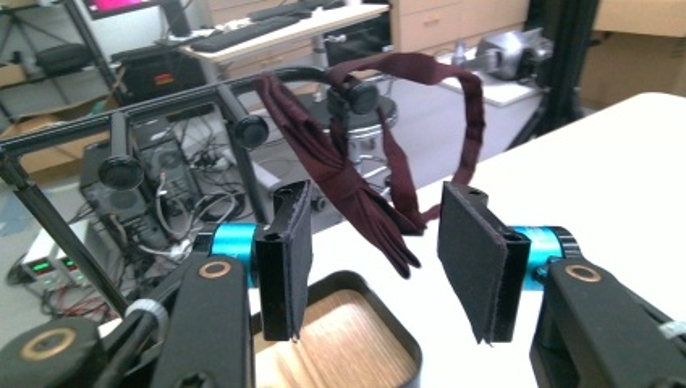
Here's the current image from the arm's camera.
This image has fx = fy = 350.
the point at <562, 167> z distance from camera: 39 centimetres
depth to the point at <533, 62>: 203 centimetres
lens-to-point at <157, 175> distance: 141 centimetres
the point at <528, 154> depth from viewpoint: 45 centimetres
